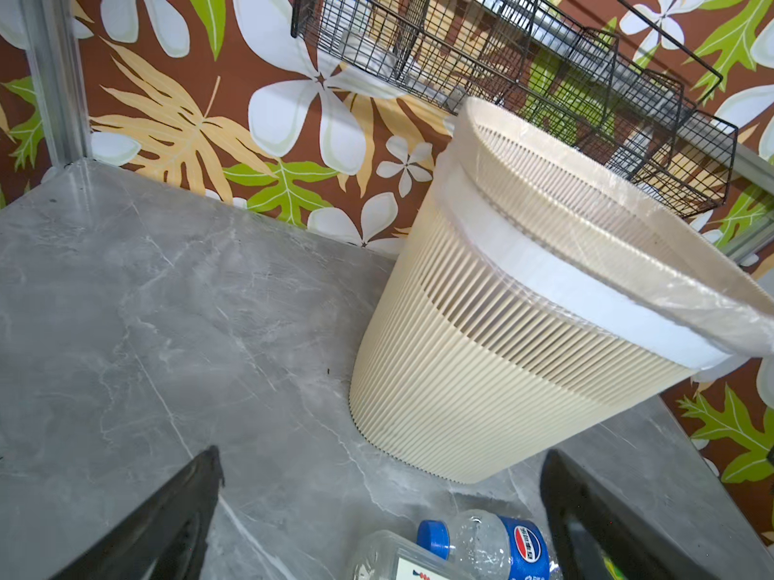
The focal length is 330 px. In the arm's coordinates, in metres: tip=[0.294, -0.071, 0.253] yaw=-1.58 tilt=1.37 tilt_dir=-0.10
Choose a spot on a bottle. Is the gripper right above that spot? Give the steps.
Bottle: at (495, 546)
Going straight down, the gripper lands: below the picture
Gap right in the picture ≈ 0.196 m
Gap up in the picture ≈ 0.045 m
Picture right, in the arm's axes = (cos(yaw), sin(yaw)) = (cos(-1.58), sin(-1.58)) = (-0.009, -1.000)
Picture up, in the arm's axes = (-sin(yaw), cos(yaw)) = (1.000, -0.009)
Move = gap right · picture right + gap up · picture up = 0.196 · (-0.009, -1.000) + 0.045 · (1.000, -0.009) = (0.043, -0.196) m
Target = tip + move = (0.294, -0.071) + (0.043, -0.196) = (0.337, -0.267) m
Length of the move = √(0.043² + (-0.196)²) = 0.201 m
Lined up (within 0.02 m)? 0.201 ≥ 0.02, so no
